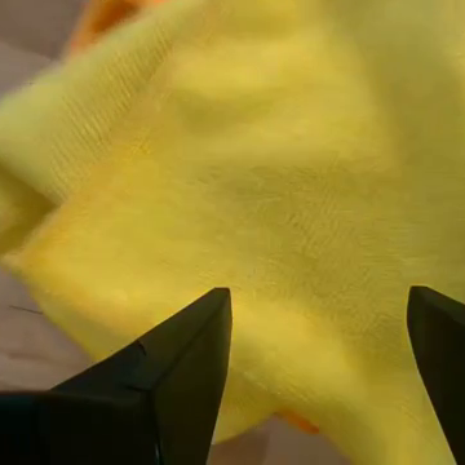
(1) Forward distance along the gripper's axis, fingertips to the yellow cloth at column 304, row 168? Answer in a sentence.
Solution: Along where the gripper points, the separation between its tips and the yellow cloth at column 304, row 168 is 0.060 m.
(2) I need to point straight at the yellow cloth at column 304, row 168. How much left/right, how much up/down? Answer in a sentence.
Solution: To center the yellow cloth at column 304, row 168 on the tool axis, the gripper moves 0.004 m left and 0.023 m up.
